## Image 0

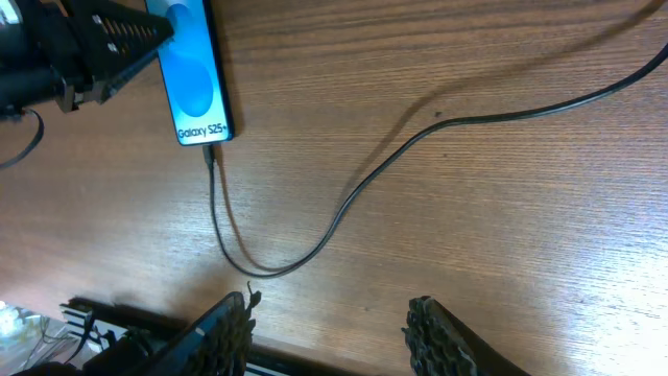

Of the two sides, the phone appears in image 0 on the left.
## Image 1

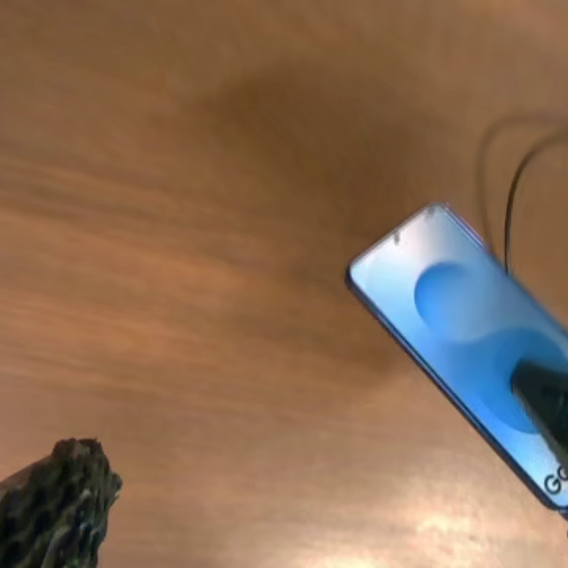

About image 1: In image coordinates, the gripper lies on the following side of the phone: left.
